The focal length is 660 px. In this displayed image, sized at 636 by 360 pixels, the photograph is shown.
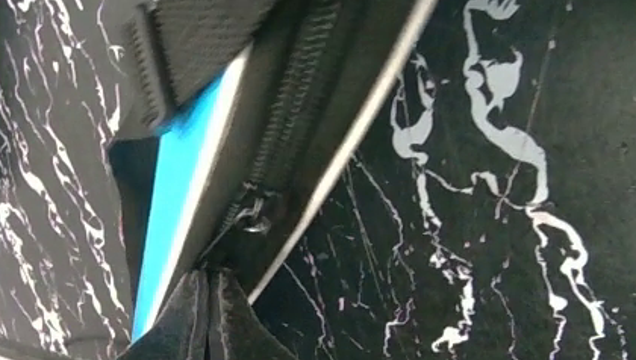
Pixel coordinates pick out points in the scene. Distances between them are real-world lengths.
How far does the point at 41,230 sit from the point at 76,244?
1.97 inches

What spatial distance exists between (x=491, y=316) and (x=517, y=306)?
0.01m

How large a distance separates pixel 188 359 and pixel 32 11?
40.8 centimetres

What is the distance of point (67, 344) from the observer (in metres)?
0.59

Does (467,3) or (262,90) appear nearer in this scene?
(262,90)

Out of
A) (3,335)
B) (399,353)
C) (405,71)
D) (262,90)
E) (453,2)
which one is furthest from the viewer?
(3,335)

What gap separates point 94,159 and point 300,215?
36.3 centimetres

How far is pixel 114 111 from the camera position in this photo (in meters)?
0.42

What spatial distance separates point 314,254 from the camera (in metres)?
0.36

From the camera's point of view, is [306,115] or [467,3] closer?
[306,115]

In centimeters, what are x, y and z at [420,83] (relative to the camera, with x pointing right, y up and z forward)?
(4.2, 4.1, 29.0)

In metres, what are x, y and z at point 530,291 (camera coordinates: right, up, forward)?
(0.090, -0.048, 0.296)

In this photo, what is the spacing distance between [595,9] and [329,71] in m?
0.18

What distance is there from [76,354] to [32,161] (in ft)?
0.65

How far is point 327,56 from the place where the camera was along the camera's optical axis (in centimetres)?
9.1

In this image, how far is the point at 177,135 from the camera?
0.427 ft

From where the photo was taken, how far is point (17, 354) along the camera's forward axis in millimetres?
676

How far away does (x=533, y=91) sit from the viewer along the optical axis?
26.5 centimetres

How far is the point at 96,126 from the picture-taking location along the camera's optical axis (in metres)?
0.43

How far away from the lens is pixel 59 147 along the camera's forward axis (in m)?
0.47

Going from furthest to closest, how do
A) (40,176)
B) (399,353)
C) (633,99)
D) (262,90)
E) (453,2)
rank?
(40,176), (399,353), (453,2), (633,99), (262,90)

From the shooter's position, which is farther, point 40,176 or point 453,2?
point 40,176

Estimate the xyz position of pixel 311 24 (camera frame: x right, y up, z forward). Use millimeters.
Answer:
(-1, 20, 86)
